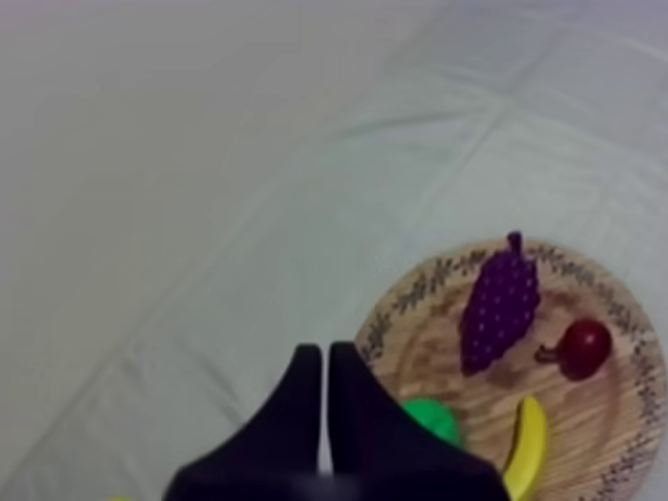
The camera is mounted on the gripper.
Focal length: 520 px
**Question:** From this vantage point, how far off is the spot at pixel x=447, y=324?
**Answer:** about 523 millimetres

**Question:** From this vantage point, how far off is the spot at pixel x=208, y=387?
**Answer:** about 560 millimetres

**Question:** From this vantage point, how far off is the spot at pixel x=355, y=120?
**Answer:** about 712 millimetres

